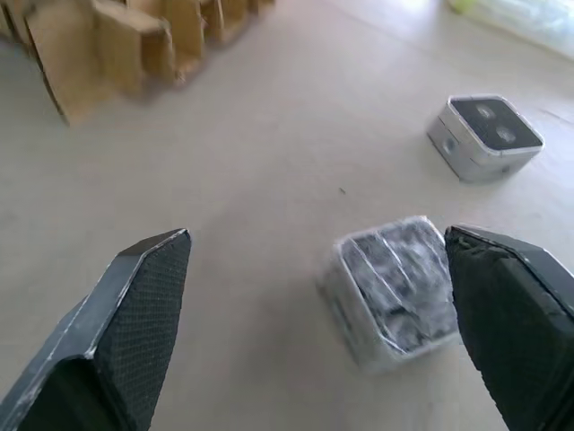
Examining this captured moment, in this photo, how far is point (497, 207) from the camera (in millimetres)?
173

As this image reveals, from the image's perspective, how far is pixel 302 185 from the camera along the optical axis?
16.0cm

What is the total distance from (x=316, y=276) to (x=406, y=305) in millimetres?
35

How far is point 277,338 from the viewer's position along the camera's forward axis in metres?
0.116

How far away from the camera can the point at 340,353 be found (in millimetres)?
118

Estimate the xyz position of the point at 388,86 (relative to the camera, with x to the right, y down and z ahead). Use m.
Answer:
(0.068, -0.082, 0.223)

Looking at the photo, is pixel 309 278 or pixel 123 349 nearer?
pixel 123 349

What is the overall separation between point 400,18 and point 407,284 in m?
0.258

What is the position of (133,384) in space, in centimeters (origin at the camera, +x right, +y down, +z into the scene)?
(-2.7, 3.1, 6.3)

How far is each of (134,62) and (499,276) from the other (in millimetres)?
156

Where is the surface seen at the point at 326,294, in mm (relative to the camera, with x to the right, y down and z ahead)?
(16, 29, 130)

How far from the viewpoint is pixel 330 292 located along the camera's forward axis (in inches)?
5.04

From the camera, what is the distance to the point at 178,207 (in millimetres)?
139

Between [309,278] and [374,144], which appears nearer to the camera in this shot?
[309,278]

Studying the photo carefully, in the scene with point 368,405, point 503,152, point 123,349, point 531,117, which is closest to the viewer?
point 123,349

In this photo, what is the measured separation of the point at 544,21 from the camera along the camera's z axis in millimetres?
263

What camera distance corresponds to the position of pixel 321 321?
0.406 ft

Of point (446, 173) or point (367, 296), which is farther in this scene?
point (446, 173)

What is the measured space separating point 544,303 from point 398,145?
0.459ft

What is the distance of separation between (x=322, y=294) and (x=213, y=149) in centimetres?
8.2

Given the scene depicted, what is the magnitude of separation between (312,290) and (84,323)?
0.279 feet

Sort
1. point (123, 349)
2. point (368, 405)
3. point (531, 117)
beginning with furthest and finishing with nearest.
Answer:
1. point (531, 117)
2. point (368, 405)
3. point (123, 349)

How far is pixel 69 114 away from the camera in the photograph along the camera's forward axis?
152 mm
